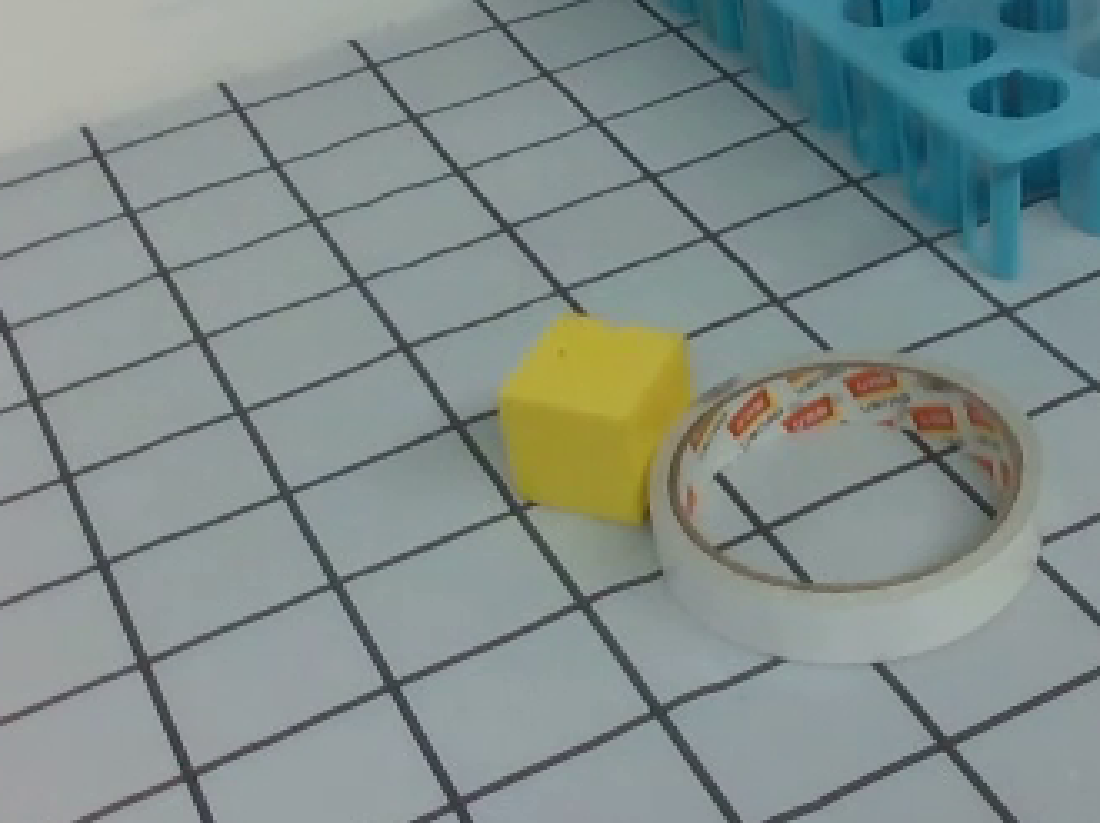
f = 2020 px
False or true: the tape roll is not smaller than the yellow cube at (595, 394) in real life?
true

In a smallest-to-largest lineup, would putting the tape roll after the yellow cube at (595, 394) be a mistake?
no

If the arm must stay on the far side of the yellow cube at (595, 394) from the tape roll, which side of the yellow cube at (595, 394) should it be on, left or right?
left

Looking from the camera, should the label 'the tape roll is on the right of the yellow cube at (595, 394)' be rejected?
no

